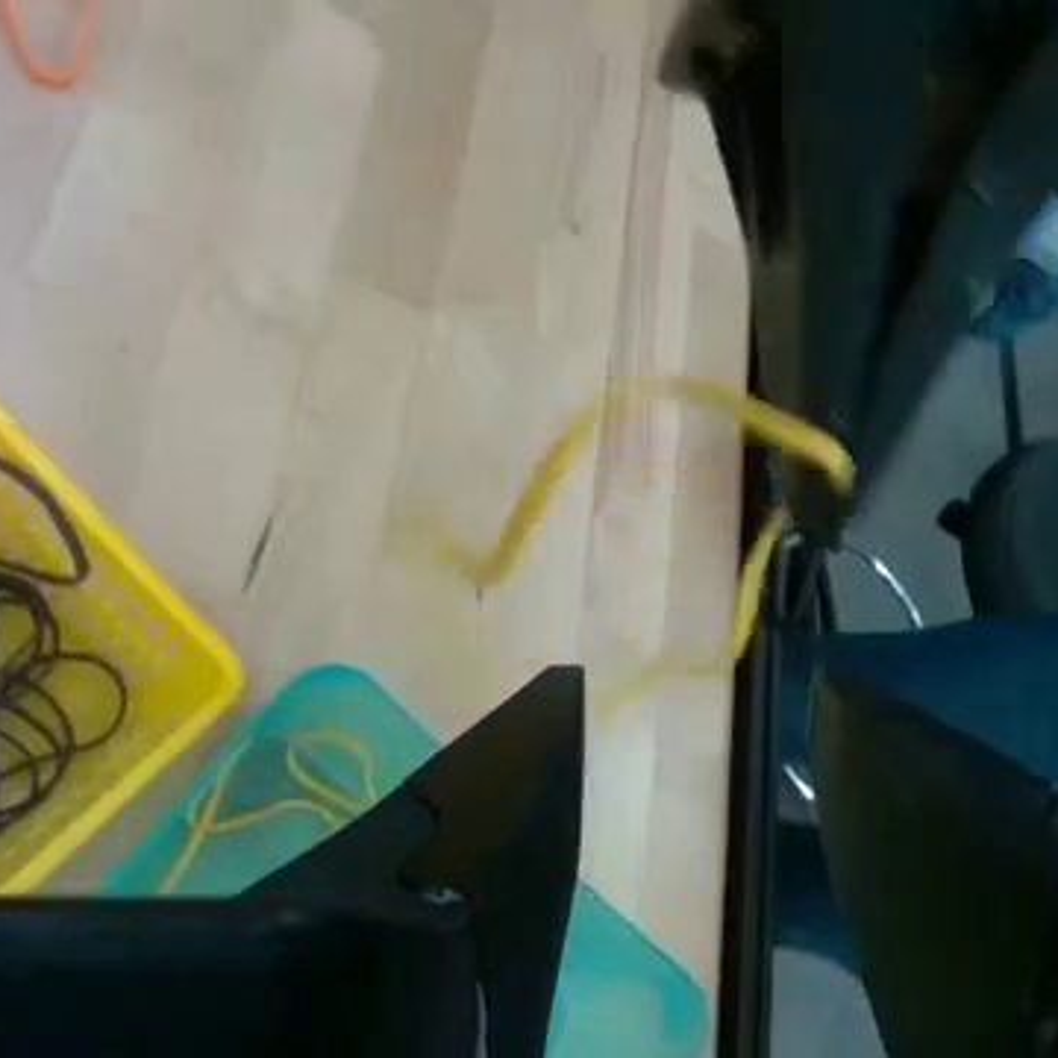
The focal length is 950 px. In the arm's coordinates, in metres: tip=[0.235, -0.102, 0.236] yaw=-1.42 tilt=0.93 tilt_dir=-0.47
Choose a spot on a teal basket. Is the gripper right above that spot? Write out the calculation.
Teal basket: at (630, 1000)
Spot straight below the gripper: (156, 827)
Gap right in the image: about 0.162 m
Gap up in the image: about -0.056 m
Image right, in the arm's axes = (cos(yaw), sin(yaw)) = (cos(-1.42), sin(-1.42)) = (0.150, -0.989)
Image up, in the arm's axes = (-sin(yaw), cos(yaw)) = (0.989, 0.150)
Move = gap right * image right + gap up * image up = 0.162 * (0.150, -0.989) + (-0.056) * (0.989, 0.150) = (-0.031, -0.169) m
Target = tip + move = (0.235, -0.102) + (-0.031, -0.169) = (0.204, -0.271) m
Length of the move = sqrt((-0.031)^2 + (-0.169)^2) = 0.172 m
Lined up (within 0.02 m)? 0.172 >= 0.02, so no
